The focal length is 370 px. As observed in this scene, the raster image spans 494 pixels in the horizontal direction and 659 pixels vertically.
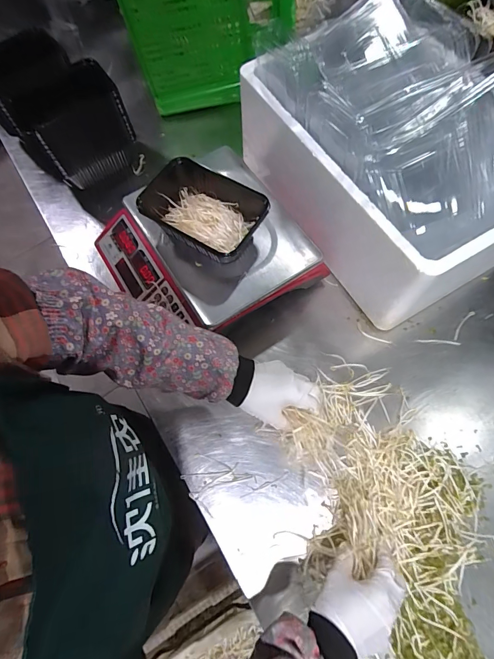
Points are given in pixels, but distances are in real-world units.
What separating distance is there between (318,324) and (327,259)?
0.389 feet

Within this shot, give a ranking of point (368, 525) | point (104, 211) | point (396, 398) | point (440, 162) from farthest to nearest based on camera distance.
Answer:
point (104, 211) → point (396, 398) → point (440, 162) → point (368, 525)

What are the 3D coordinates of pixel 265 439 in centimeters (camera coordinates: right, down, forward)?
(2.8, 17.4, 58.8)

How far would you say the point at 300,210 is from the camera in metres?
0.675

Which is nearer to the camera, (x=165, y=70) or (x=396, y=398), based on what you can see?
(x=396, y=398)

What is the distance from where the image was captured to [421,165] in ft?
1.752

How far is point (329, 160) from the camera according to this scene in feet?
1.734

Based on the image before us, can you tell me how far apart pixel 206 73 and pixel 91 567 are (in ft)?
2.860

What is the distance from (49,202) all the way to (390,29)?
67.5 centimetres

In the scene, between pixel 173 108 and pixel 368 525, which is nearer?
pixel 368 525

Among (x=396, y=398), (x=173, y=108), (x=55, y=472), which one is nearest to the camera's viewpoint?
(x=55, y=472)

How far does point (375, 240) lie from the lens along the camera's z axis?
525 millimetres

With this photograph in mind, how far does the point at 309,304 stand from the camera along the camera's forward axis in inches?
26.61

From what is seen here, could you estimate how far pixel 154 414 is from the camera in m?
0.602

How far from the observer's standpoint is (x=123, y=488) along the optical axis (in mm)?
351

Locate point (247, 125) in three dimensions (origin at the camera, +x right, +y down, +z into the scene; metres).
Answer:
(0.001, -0.390, 0.699)

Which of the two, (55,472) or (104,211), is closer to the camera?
(55,472)

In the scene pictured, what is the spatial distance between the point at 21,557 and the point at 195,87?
874 millimetres

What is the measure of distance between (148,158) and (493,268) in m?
0.723

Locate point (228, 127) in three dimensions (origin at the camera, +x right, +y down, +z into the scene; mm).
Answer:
(-42, -464, 838)

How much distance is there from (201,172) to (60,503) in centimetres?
48.6

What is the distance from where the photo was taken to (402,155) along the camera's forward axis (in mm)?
515

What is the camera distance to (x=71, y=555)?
28.0cm
